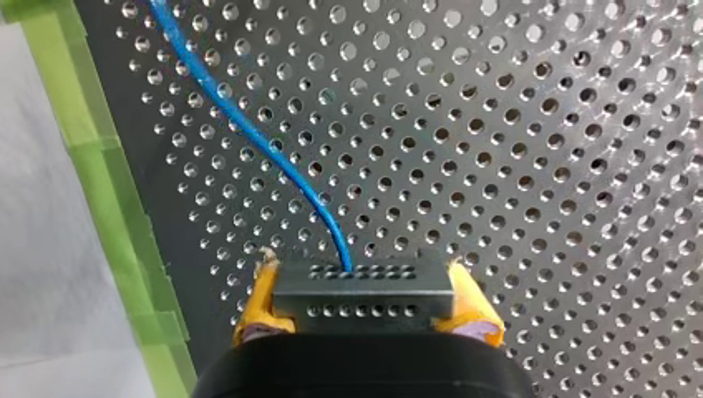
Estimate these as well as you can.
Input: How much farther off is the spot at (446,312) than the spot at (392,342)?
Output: About 2.7 centimeters.
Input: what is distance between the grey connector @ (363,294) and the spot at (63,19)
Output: About 30.1 centimeters.
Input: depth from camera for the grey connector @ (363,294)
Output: About 10.8 centimeters.
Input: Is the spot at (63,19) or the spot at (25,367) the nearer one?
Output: The spot at (63,19).
